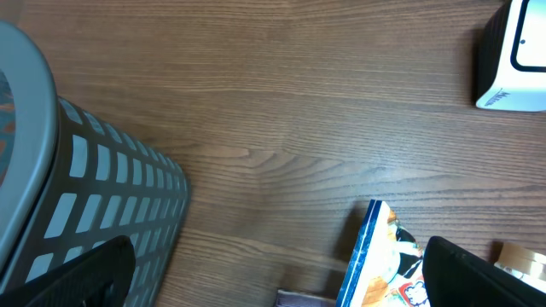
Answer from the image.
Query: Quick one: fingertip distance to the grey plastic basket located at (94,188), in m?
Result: Around 0.150m to the grey plastic basket.
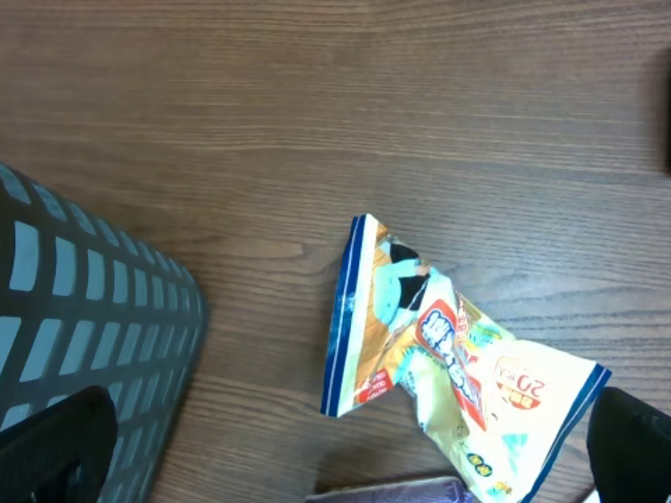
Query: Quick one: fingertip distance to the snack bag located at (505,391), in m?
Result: Around 0.255m to the snack bag.
